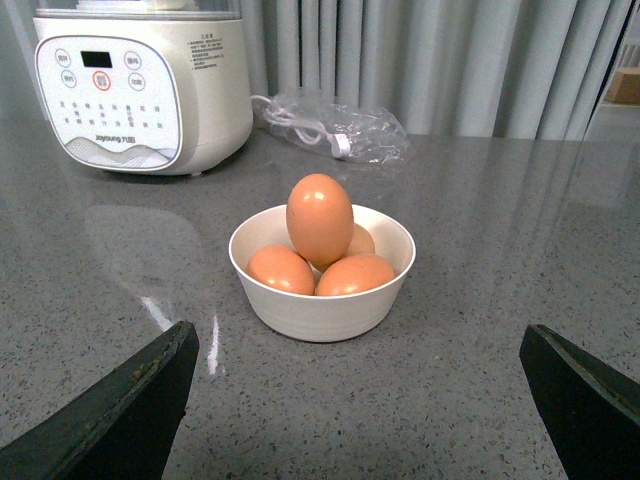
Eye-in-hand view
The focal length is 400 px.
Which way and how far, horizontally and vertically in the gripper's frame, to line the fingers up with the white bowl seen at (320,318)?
0.8 centimetres left / 7.5 centimetres down.
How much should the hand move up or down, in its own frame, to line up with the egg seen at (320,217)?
3.4 centimetres down.
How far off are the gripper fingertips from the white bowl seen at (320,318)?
12.0 centimetres.
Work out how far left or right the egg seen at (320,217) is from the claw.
0.9 centimetres left.
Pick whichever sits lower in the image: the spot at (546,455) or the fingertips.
The spot at (546,455).
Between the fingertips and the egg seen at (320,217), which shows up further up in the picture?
The egg seen at (320,217).
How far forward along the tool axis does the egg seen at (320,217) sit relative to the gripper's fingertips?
13.6 centimetres.
